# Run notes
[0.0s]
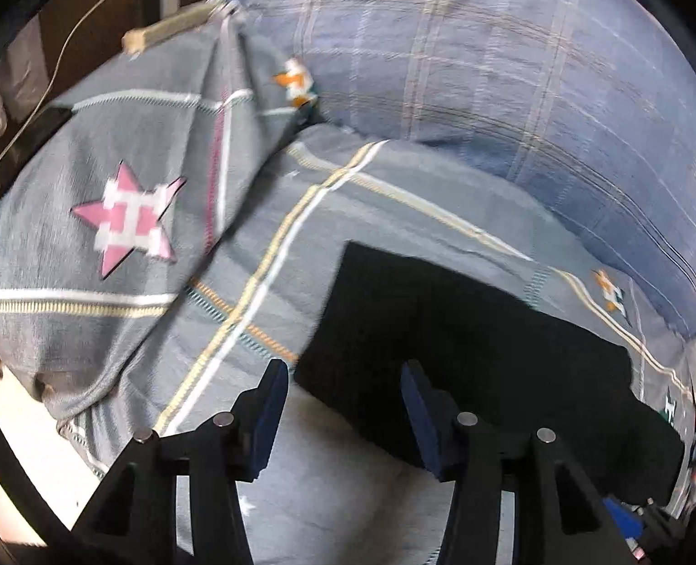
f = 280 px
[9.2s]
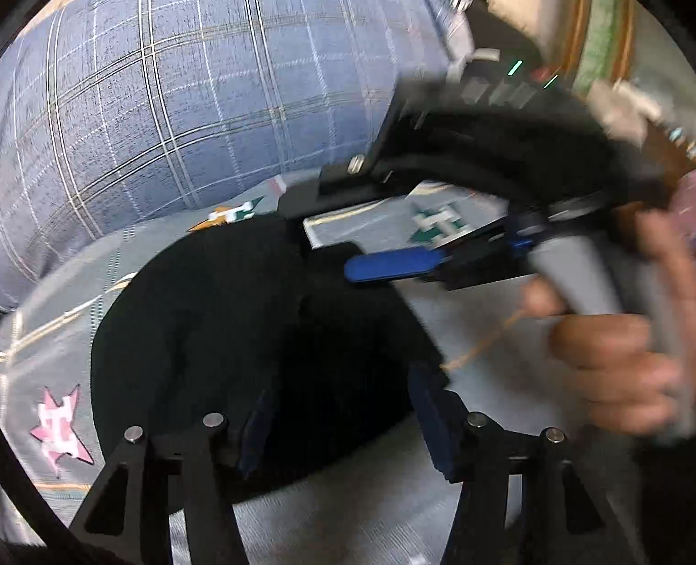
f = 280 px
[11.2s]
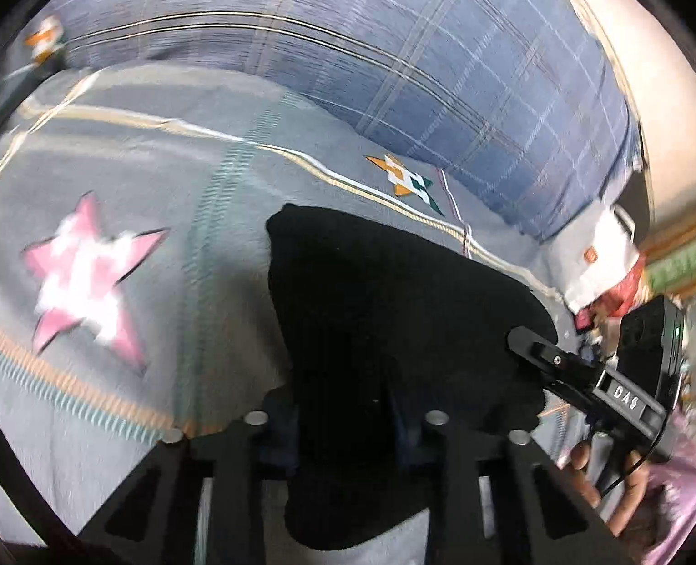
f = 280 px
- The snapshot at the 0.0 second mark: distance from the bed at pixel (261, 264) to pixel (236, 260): 2.3 centimetres.
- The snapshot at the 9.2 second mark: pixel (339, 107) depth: 37.4 centimetres.
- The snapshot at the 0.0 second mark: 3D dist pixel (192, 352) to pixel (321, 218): 16.1 centimetres.
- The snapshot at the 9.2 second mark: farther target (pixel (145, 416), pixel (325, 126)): Pixel (325, 126).
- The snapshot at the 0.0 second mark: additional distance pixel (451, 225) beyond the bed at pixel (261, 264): 4.0 centimetres.
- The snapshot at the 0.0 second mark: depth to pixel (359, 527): 13.1 centimetres.
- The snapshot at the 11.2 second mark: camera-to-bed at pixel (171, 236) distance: 13.4 centimetres.
